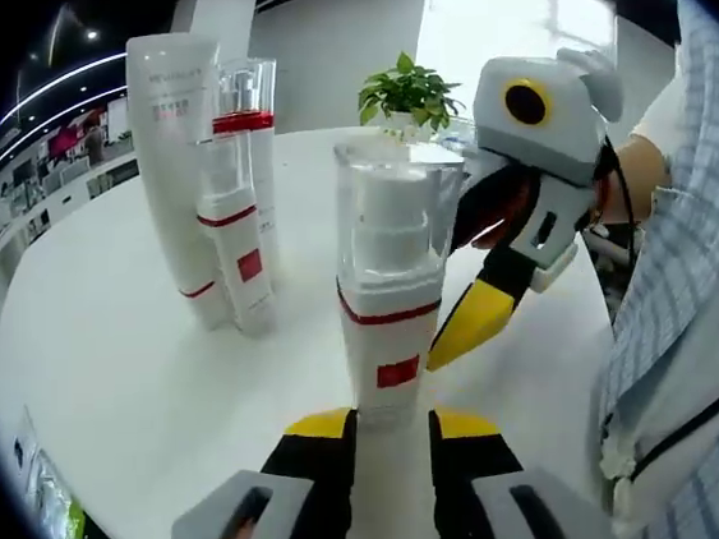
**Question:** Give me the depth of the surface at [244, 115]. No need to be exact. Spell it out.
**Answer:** One hundred thirty-six millimetres

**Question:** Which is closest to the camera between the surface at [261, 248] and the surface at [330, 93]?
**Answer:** The surface at [261, 248]

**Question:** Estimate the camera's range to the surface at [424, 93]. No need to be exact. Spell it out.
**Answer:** Eight hundred sixteen millimetres

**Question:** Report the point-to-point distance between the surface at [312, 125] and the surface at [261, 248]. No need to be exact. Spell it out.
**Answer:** Two thousand nine hundred sixty-five millimetres

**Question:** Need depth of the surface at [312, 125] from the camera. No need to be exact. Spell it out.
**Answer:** Two thousand six hundred twenty-four millimetres

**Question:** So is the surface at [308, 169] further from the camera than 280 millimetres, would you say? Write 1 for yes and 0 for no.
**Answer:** 1

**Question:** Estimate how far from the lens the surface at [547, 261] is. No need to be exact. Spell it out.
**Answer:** One hundred two millimetres

